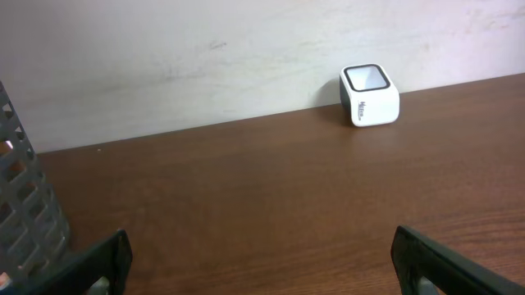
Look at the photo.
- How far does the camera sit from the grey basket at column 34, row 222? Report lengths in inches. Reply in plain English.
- That's 10.1in.
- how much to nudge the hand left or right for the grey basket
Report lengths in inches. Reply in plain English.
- Best guess: 8.7in to the left.
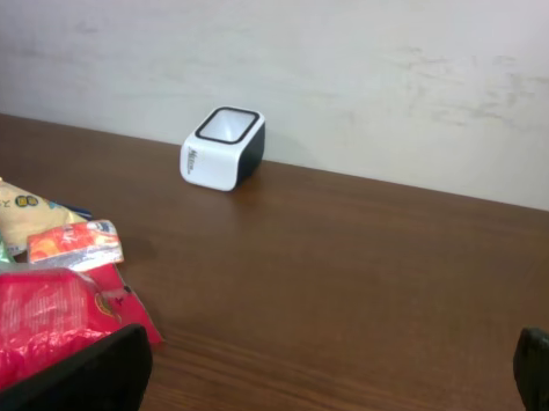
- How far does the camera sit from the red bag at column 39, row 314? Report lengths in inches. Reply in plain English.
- That's 10.3in.
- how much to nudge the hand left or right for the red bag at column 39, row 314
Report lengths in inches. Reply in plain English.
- Best guess: 8.1in to the left.
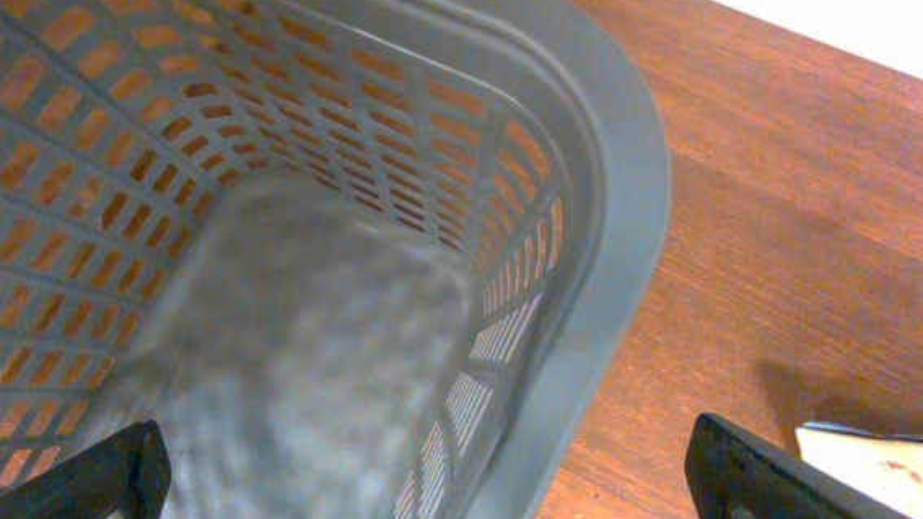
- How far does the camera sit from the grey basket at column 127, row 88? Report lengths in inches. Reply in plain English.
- That's 12.1in.
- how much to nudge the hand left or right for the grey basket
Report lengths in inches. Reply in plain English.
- Best guess: 7.0in to the left.
